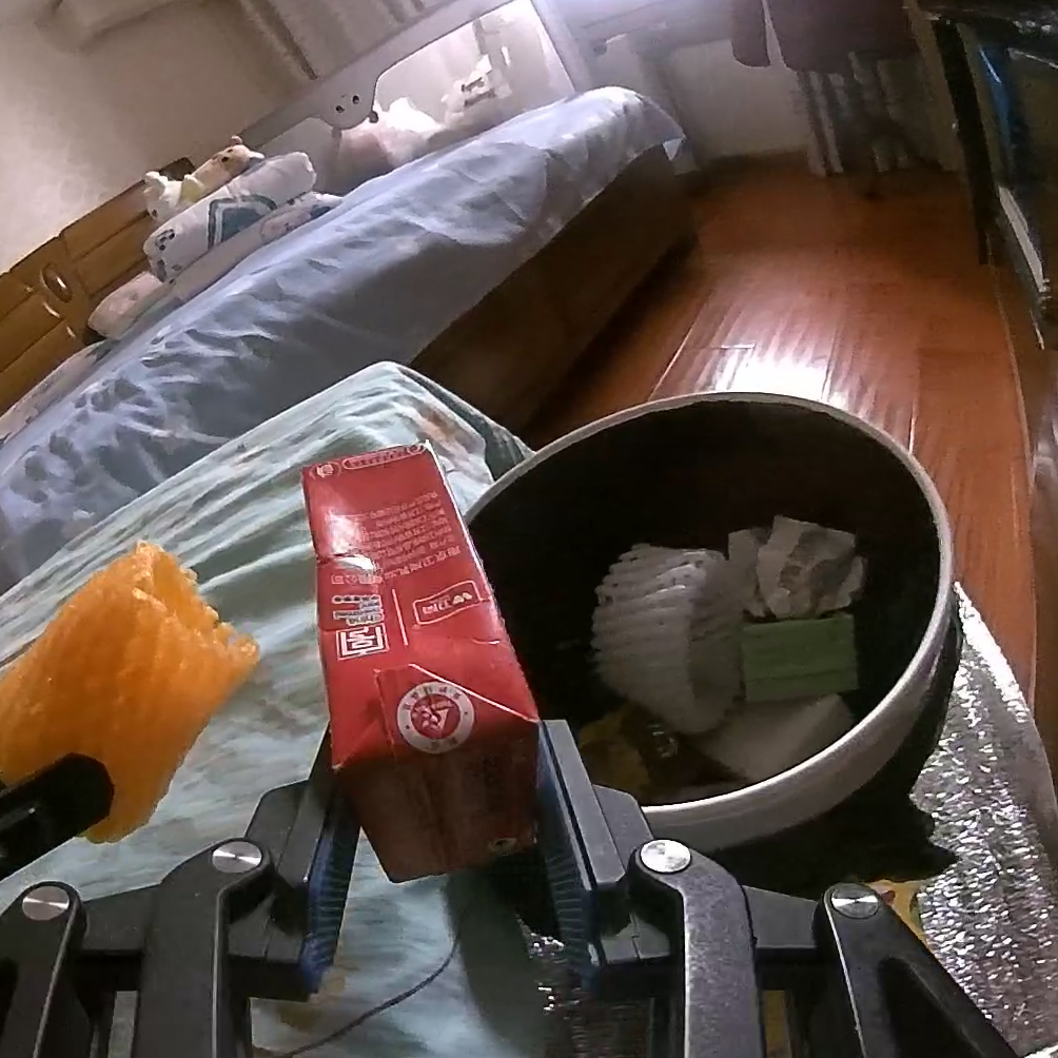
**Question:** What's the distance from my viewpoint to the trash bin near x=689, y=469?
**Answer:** 0.285 metres

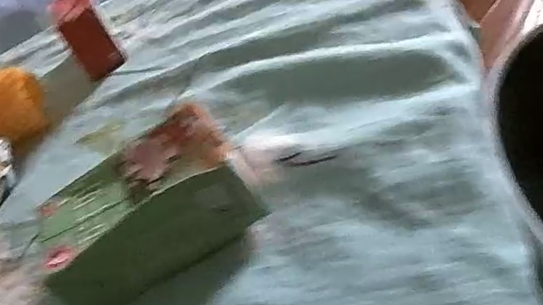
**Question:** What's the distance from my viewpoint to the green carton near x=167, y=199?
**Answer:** 0.170 metres

